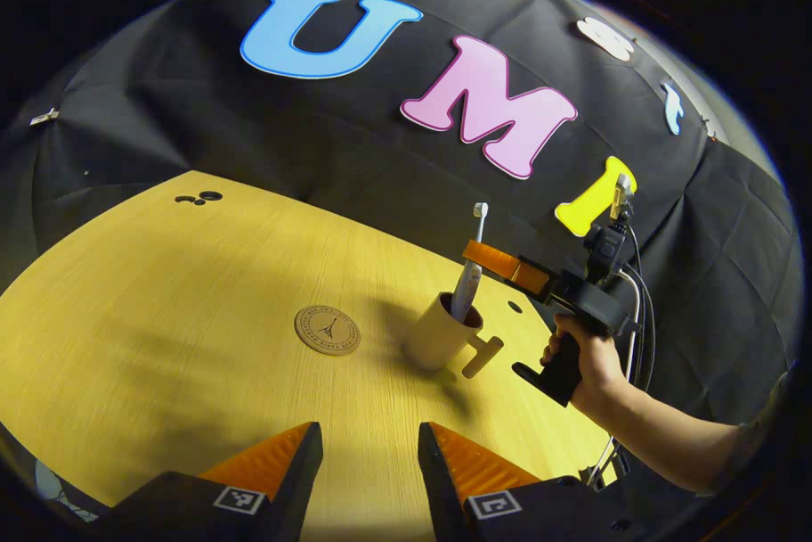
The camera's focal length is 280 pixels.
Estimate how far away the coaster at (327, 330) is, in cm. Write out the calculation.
Real size: about 9.4 cm
Opposite edges: (296, 314), (358, 345)
Size in the image = sqrt((358 - 296)^2 + (345 - 314)^2) = 69 px
Depth = focal length * real size / size in the image = 280 * 9.4 / 69 = 38.1 cm
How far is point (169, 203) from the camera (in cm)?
41.0
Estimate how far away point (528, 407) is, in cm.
42.0
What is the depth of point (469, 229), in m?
0.699
